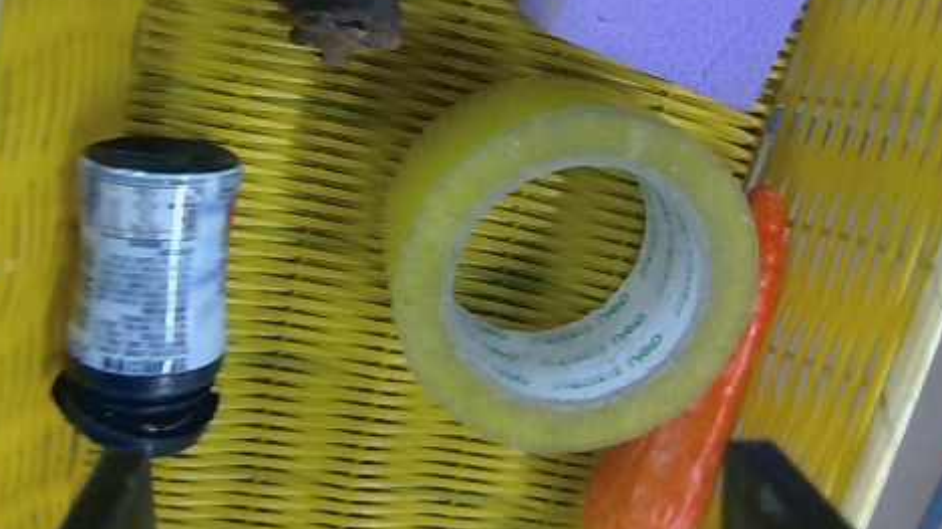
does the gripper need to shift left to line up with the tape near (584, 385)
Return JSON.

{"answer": false}

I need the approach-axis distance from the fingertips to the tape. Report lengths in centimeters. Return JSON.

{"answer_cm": 13.3}

